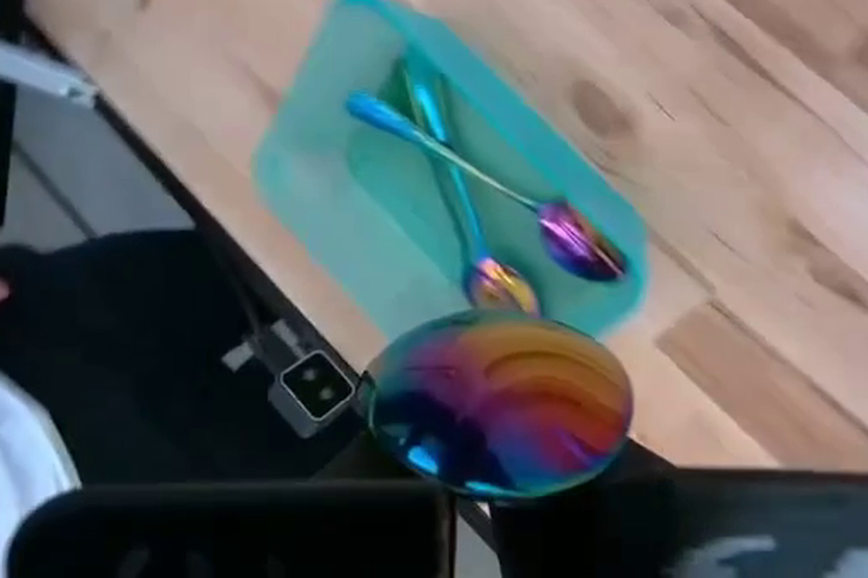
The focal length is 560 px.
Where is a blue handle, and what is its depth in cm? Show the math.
Location: (367, 108)
Opposite edges: (349, 99), (423, 136)
Apparent span = sqrt((423 - 349)**2 + (136 - 99)**2) = 83 px
True span ~ 4.7 cm
Distance = focal length * true span / apparent span = 560 * 4.7 / 83 = 31.7 cm
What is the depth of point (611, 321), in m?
0.292
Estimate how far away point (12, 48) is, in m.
0.434
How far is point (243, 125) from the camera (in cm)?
38.8
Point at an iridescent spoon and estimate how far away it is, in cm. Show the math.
Location: (584, 253)
Opposite edges: (371, 94), (621, 275)
Apparent span = sqrt((621 - 371)**2 + (275 - 94)**2) = 309 px
True span ~ 16.9 cm
Distance = focal length * true span / apparent span = 560 * 16.9 / 309 = 30.6 cm
